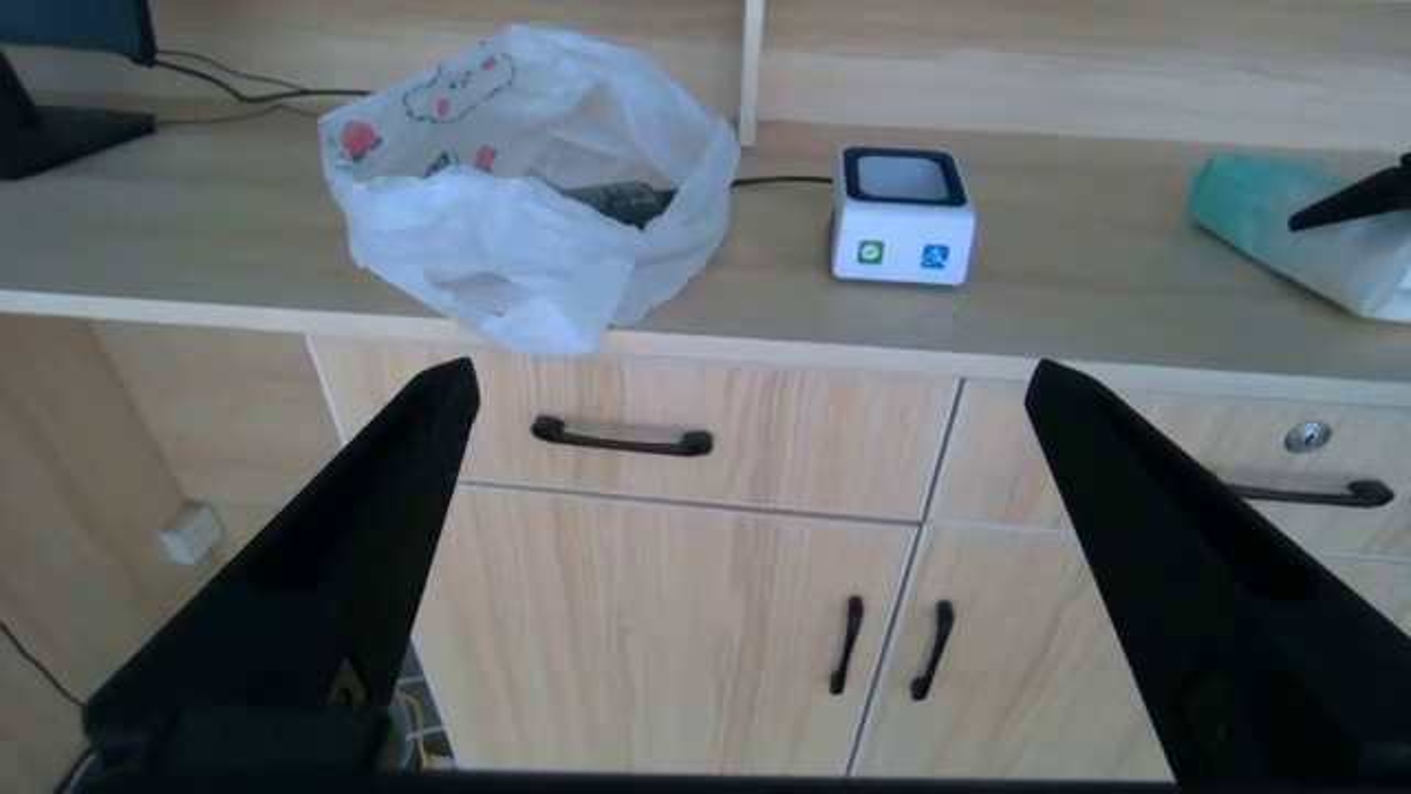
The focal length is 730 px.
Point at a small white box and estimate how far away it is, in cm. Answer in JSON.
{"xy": [905, 210], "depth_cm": 49.0}
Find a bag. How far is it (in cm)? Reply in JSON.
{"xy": [545, 111], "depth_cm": 61.9}
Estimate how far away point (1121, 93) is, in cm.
77.7
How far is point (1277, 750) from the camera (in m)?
0.073
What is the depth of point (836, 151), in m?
0.755
